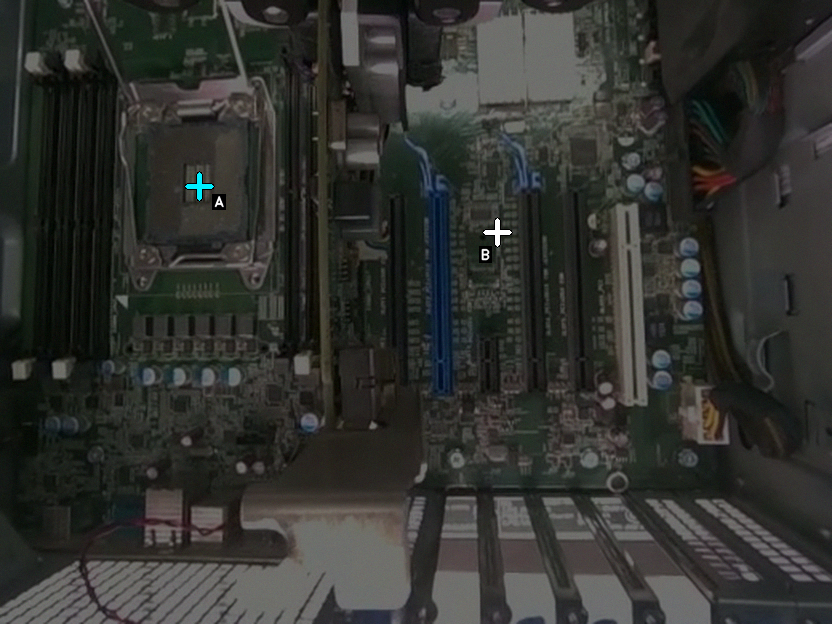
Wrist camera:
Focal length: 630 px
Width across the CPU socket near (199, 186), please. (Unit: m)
0.076 m
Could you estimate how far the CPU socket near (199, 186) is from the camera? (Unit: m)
0.303 m
